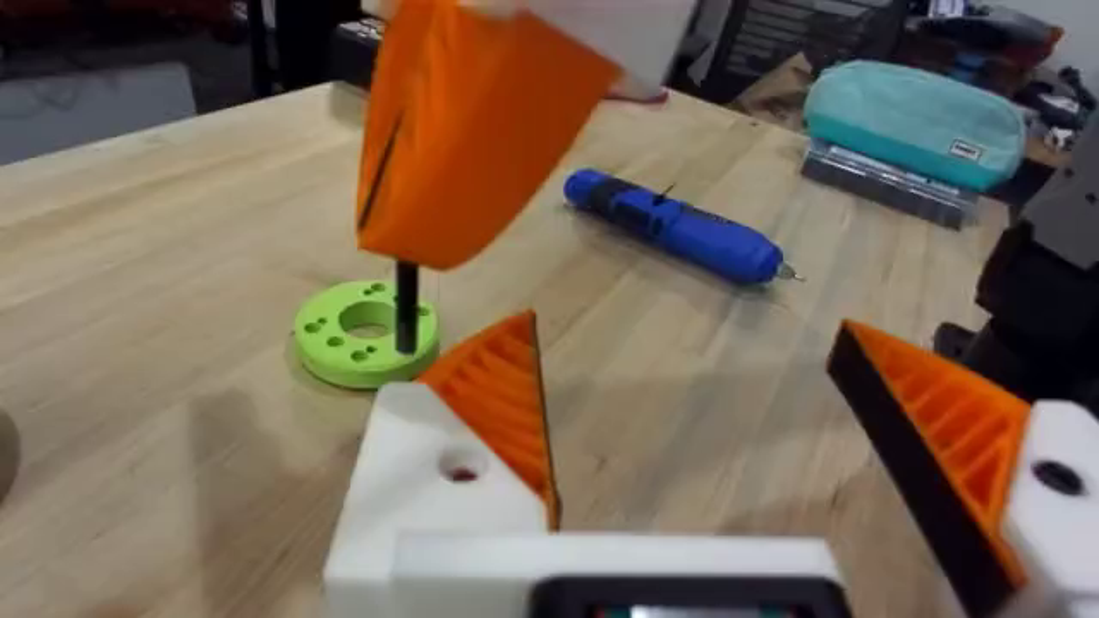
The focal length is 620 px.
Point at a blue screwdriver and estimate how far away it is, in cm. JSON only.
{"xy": [696, 234], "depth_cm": 53.0}
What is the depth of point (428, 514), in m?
0.14
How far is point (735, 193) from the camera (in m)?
0.69
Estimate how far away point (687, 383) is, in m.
0.43
